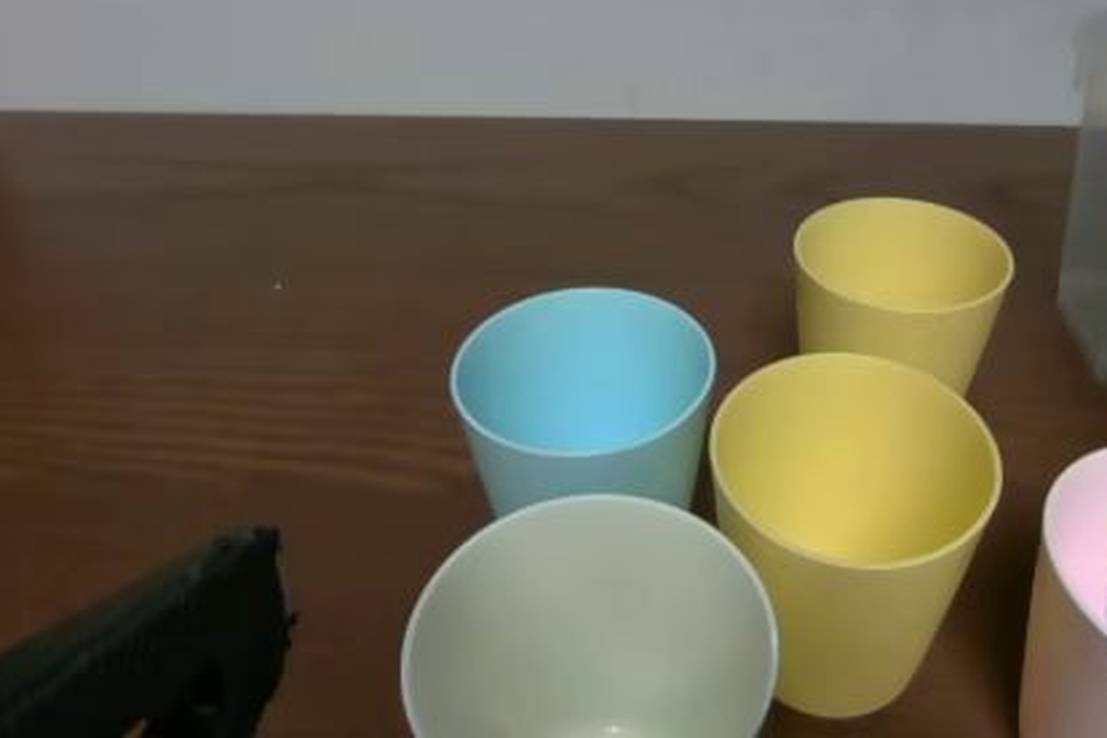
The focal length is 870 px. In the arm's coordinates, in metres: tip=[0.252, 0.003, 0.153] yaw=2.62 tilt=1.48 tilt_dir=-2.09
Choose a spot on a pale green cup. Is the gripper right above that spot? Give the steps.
Pale green cup: pixel (592, 629)
Spot straight below the gripper: below the image
Gap right in the image ≈ -0.020 m
Gap up in the image ≈ 0.074 m
Image right, in the arm's axes = (cos(yaw), sin(yaw)) = (cos(2.62), sin(2.62)) = (-0.867, 0.498)
Image up, in the arm's axes = (-sin(yaw), cos(yaw)) = (-0.498, -0.867)
Move = gap right · image right + gap up · image up = -0.020 · (-0.867, 0.498) + 0.074 · (-0.498, -0.867) = (-0.020, -0.074) m
Target = tip + move = (0.252, 0.003) + (-0.020, -0.074) = (0.232, -0.071) m
Distance to move = √((-0.020)² + (-0.074)²) = 0.077 m
Lined up (within 0.02 m)? 0.077 ≥ 0.02, so no
